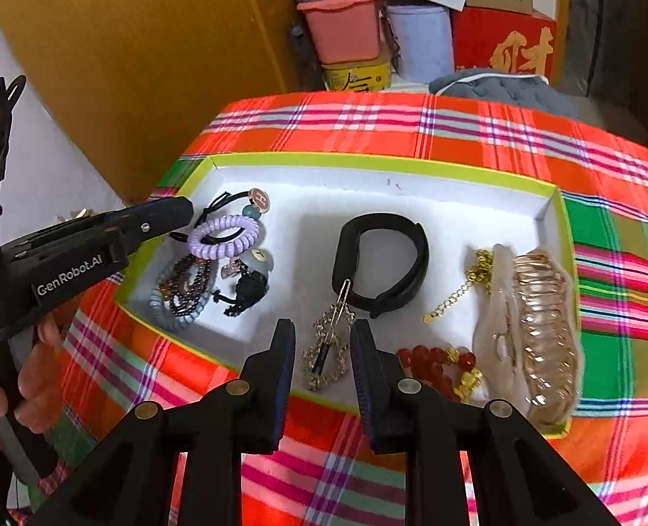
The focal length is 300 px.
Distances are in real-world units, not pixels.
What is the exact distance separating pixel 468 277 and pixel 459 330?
3.3 centimetres

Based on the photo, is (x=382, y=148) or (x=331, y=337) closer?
(x=331, y=337)

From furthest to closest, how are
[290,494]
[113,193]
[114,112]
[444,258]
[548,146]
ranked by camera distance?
[113,193]
[114,112]
[548,146]
[444,258]
[290,494]

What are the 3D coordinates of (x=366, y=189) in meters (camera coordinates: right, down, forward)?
(0.031, -0.054, 0.215)

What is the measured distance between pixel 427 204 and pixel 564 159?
155 millimetres

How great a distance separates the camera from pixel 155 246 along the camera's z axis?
0.209 metres

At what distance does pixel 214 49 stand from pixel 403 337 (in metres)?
0.674

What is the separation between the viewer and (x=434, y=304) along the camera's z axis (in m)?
0.164

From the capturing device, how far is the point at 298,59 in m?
0.666

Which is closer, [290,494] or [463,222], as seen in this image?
[290,494]

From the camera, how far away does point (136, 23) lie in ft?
1.368

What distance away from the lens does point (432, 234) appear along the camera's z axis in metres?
0.188

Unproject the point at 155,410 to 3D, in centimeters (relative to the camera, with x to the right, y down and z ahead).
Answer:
(-4.4, 3.9, 6.5)

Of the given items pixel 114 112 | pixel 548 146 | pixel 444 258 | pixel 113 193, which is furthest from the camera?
pixel 113 193

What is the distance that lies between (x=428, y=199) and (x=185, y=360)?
0.200m

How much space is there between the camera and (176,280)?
198 millimetres

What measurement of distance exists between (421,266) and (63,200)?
3.822ft

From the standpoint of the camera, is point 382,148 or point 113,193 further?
point 113,193

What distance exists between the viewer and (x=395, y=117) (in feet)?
0.862

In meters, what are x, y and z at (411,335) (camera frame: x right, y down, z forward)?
(0.048, 0.040, 0.158)

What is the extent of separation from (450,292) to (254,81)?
0.644 m

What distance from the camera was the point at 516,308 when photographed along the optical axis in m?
0.109

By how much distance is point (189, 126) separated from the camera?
0.700 meters
